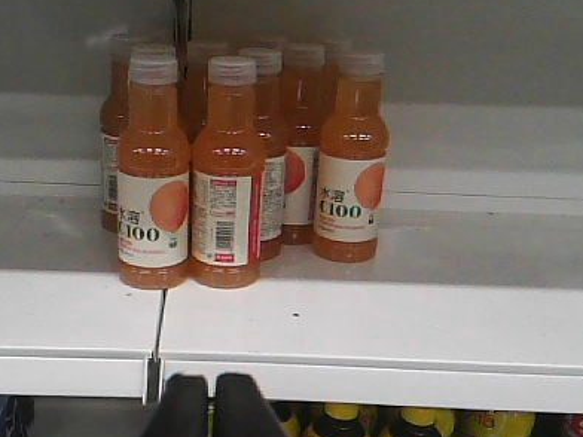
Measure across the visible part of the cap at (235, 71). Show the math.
Real size ≈ 3.9 cm
Opposite edges: (208, 71), (256, 71)
Apparent size = 256 - 208 = 48 px
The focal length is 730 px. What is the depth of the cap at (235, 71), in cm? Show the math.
Depth = focal length × real size / apparent size = 730 × 3.9 / 48 = 59.3 cm
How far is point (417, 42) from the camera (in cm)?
79.1
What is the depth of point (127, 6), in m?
0.778
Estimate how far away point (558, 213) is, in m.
0.852
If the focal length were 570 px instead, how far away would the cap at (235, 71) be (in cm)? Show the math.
Depth = focal length × real size / apparent size = 570 × 3.9 / 48 = 46.3 cm
